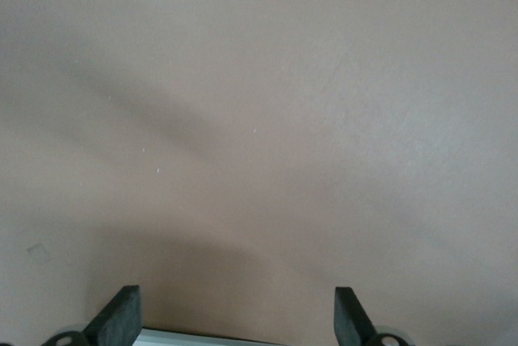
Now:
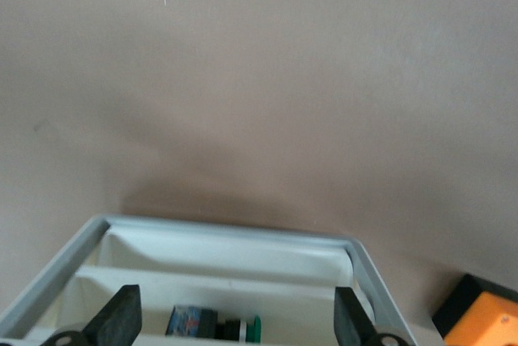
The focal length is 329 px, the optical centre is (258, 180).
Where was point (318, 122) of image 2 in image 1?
[271, 264]
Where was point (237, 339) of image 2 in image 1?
out of view
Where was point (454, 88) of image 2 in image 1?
[376, 249]
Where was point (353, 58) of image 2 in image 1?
[302, 223]
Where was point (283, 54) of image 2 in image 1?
[248, 216]
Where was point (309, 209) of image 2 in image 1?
[259, 325]
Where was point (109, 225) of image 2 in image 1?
hidden
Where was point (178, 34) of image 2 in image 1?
[164, 193]
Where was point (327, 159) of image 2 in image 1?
[276, 290]
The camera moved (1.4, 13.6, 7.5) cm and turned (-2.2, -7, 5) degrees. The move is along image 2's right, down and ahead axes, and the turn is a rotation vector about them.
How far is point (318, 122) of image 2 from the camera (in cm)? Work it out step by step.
Same point in image 1: (271, 264)
Lens distortion: small
Corrected for the turn = (271, 264) rotated by (2.2, 7, -5) degrees = (318, 249)
Parallax in y = 249 - 122 = 127 px
Pixels from centre = 249 - 180 = 69 px
Depth = (focal length · move down - pixels from centre · move ahead) / parallax = (329 · 13.6 - 69 · 7.5) / 127 = (4474.4 - 517.5) / 127 = 3956.9 / 127 = 31.2 cm
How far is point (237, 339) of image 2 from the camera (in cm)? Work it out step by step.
Same point in image 1: out of view, so can't triangulate
Estimated depth ≈ 26.7 cm
